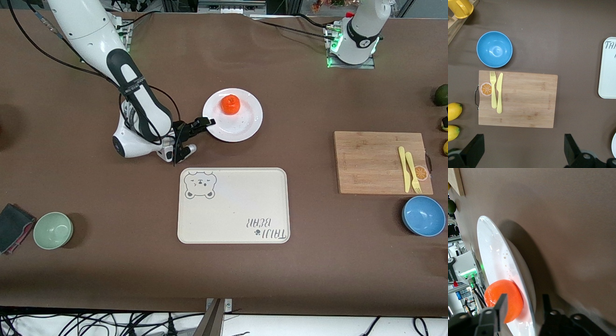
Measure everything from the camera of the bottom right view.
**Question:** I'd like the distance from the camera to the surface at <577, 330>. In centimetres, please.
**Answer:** Approximately 10.0 centimetres.

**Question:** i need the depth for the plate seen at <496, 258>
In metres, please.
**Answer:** 0.272 metres or so.

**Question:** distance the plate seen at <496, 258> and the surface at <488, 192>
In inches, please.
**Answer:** 4.9 inches or so.

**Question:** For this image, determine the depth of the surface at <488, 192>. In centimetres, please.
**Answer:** Maybe 24.2 centimetres.

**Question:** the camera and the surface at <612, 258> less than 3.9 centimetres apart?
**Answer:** no

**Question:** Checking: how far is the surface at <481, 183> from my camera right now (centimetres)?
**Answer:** About 26.5 centimetres from the camera.

